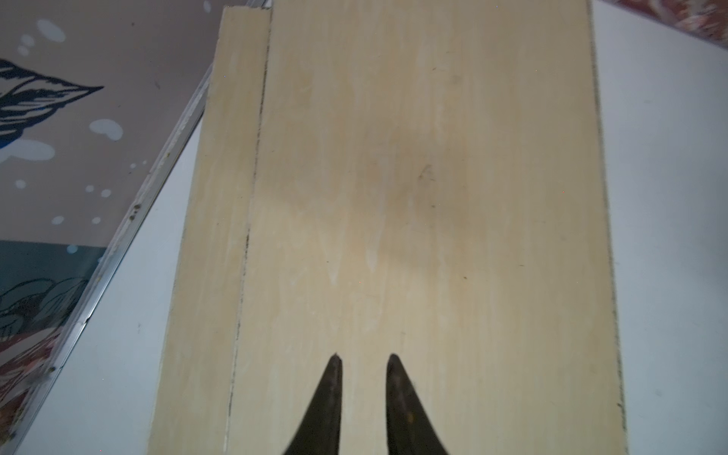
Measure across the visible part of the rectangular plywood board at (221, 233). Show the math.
Real span: about 5.7 cm
Endpoints: (184, 229), (246, 237)
Span in pixels = sqrt((246 - 184)^2 + (237 - 229)^2) = 63 px
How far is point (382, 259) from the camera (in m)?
0.21
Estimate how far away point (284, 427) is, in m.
0.20
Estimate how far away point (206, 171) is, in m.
0.23
